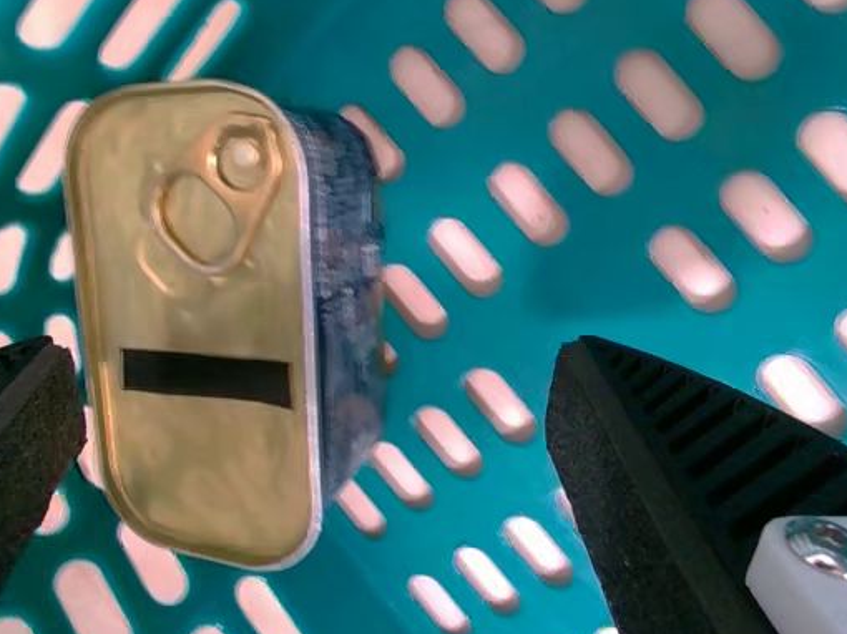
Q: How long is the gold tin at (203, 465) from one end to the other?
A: It comes to about 101 mm.
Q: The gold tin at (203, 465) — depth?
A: Close to 142 mm.
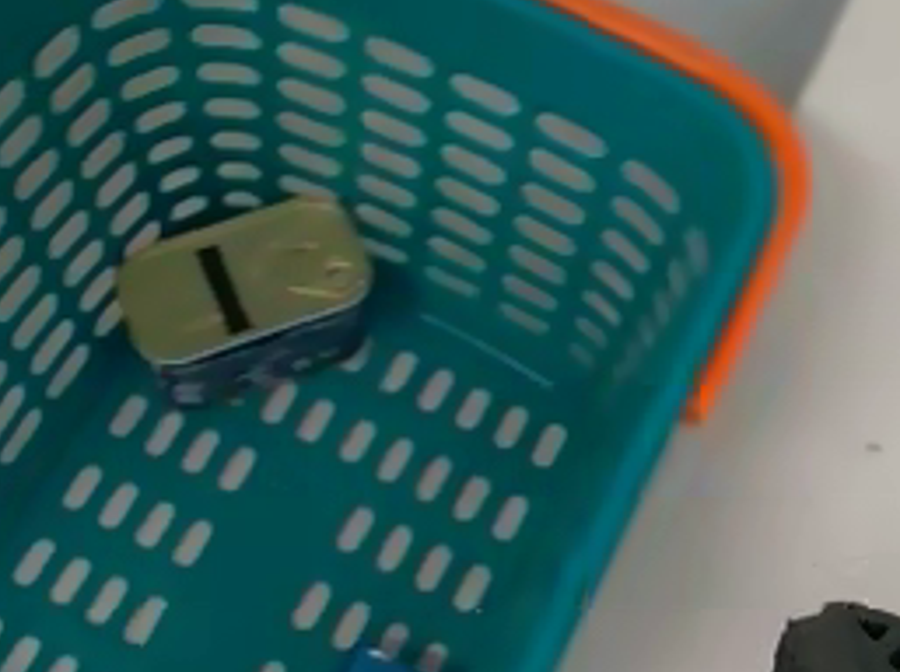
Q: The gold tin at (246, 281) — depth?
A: Close to 556 mm.
